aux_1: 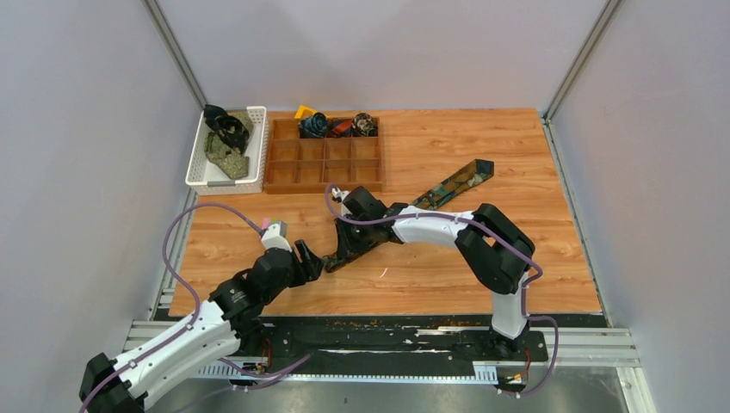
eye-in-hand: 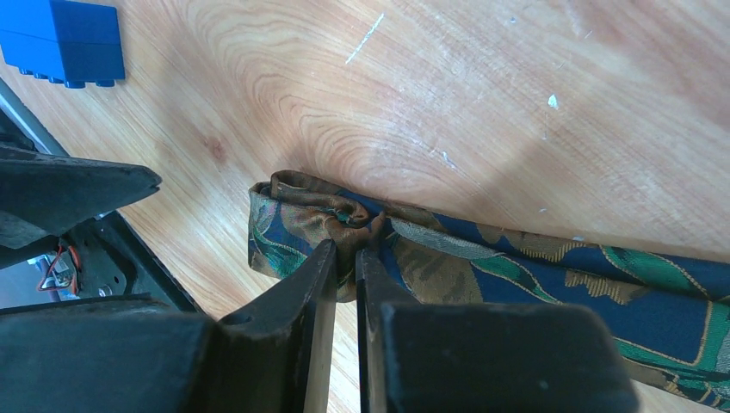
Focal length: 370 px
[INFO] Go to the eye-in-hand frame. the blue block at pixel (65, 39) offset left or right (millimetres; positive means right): -146
